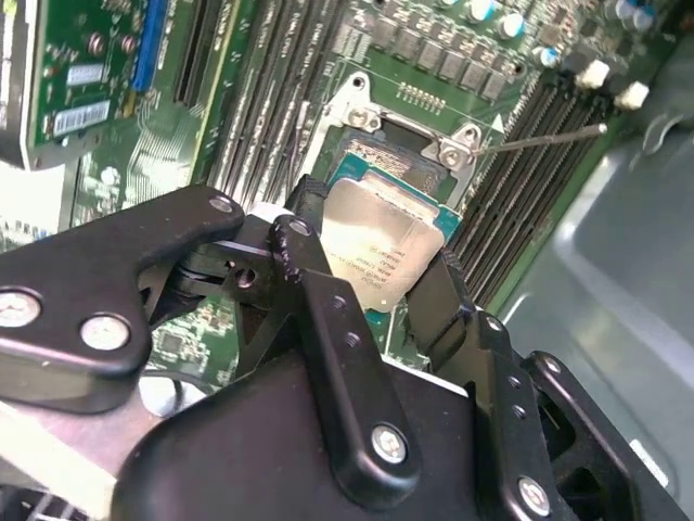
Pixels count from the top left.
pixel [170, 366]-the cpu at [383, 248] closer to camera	The cpu at [383, 248].
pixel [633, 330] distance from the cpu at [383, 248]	4 in.
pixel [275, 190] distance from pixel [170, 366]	5 in.
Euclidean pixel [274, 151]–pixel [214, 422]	6 in.
